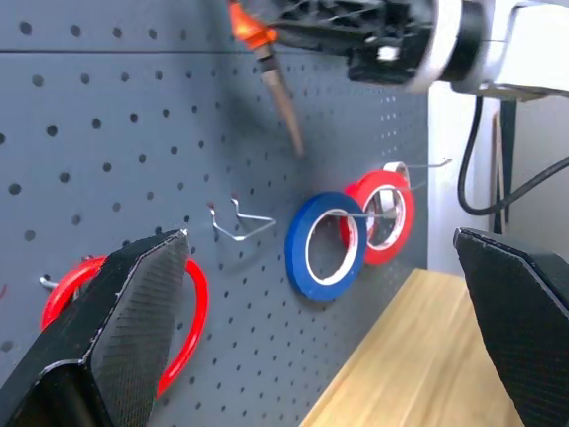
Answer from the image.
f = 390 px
Tell me if pixel (102, 199) is beyond 0.49 m from the camera. Reply YES or NO. -> NO
At what distance from the camera does pixel (497, 52) appear in m? -> approximately 0.215 m
What's the range from the camera to pixel (302, 63) in m? -> approximately 0.358 m
depth from camera for pixel (273, 352)
I need it in m. -> approximately 0.373 m
Estimate, in the real 3D scene, the distance from pixel (299, 261) to pixel (497, 52). I need it in m. -> approximately 0.232 m
Estimate, in the real 3D scene, the distance from pixel (9, 287) to pixel (102, 199). I need it in m. -> approximately 0.063 m
Where along the depth axis is pixel (299, 261), counting from the camera in m? -> approximately 0.370 m
Give me the range from the camera to pixel (9, 287). I need it in m. -> approximately 0.187 m
